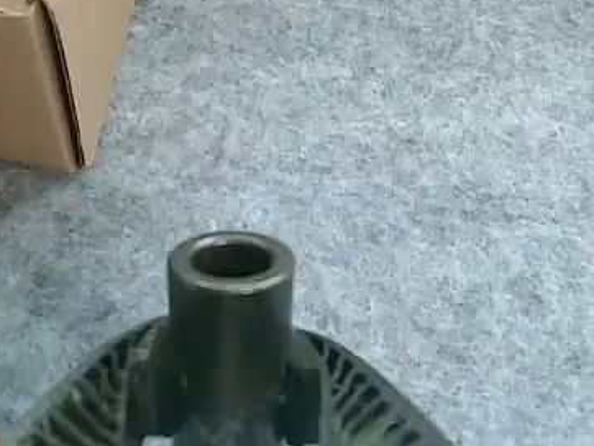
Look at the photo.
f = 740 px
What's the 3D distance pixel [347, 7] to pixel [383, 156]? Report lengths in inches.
Straight line: 2.3 in.
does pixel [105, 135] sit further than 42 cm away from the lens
no
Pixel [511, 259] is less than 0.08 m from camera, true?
no
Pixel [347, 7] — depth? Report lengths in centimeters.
Its depth is about 23.8 cm.
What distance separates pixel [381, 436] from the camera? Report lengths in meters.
Close to 0.098 m.
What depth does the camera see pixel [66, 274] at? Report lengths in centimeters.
Maybe 18.2 cm.
